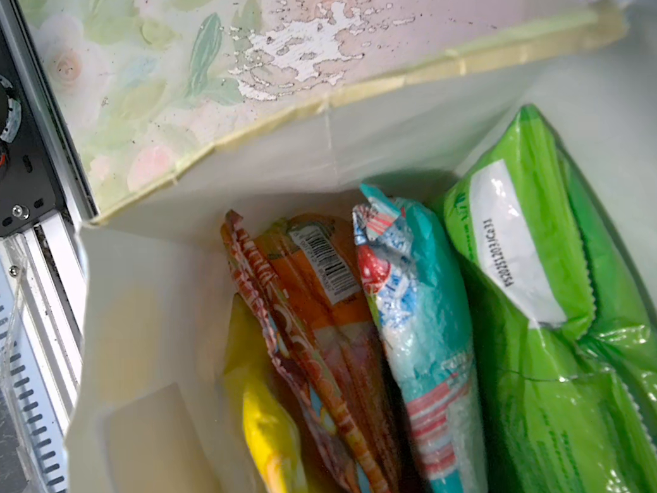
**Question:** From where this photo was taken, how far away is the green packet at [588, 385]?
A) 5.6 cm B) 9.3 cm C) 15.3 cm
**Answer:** C

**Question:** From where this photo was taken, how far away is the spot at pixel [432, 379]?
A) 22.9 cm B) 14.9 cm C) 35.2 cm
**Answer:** B

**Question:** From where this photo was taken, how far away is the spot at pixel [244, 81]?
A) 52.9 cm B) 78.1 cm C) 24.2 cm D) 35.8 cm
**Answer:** D

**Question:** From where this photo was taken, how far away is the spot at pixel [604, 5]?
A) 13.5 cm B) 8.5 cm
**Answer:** B

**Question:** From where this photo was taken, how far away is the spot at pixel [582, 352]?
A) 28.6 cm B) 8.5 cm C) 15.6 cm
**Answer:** C

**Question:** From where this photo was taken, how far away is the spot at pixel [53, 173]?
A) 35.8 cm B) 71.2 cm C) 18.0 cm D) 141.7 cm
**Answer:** A

